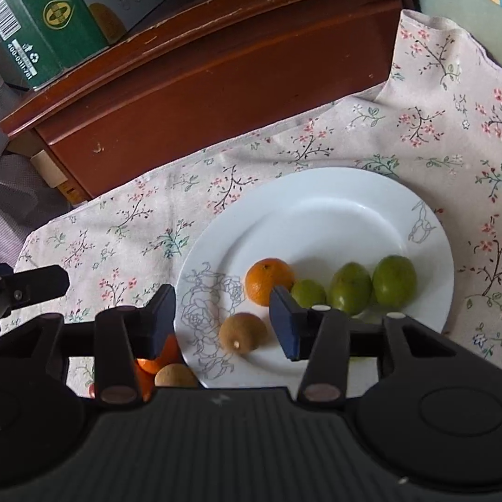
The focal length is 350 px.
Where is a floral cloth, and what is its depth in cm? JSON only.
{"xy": [479, 159], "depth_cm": 22.8}
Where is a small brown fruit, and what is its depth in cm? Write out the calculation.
Pixel: (242, 332)
Opposite edges: (231, 315), (253, 351)
Size in the image = √((253 - 231)² + (351 - 315)²) = 42 px
True size ≈ 2.7 cm
Depth = focal length · true size / size in the image = 350 · 2.7 / 42 = 22.5 cm
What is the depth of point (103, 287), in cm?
33.5
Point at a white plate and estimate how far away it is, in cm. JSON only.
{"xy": [317, 219], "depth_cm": 27.1}
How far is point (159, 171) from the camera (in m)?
0.407
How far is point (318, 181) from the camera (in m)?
0.288
